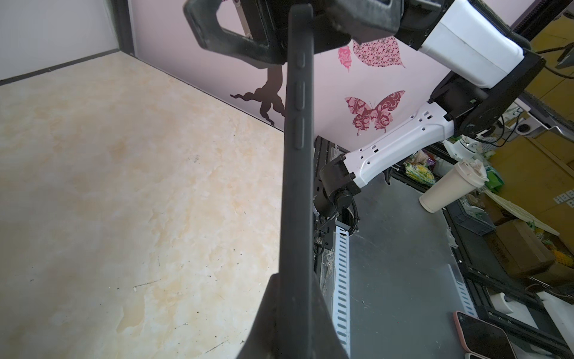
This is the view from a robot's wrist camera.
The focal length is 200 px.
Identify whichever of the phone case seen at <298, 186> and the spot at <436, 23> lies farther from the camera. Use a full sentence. Of the phone case seen at <298, 186> and the spot at <436, 23>, the more remote from the camera is the spot at <436, 23>.
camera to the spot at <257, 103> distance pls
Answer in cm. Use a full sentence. From where the picture was taken, the spot at <257, 103> is about 74 centimetres away.
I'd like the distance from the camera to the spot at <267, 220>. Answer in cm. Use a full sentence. The distance between the lens and the spot at <267, 220> is 46 centimetres.
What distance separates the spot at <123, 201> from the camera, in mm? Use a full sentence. Along the camera's viewing axis, the spot at <123, 201> is 370 millimetres out.
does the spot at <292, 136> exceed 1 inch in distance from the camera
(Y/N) Y.
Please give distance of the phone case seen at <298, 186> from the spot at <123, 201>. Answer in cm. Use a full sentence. Taking depth into account, the phone case seen at <298, 186> and the spot at <123, 201> are 44 centimetres apart.
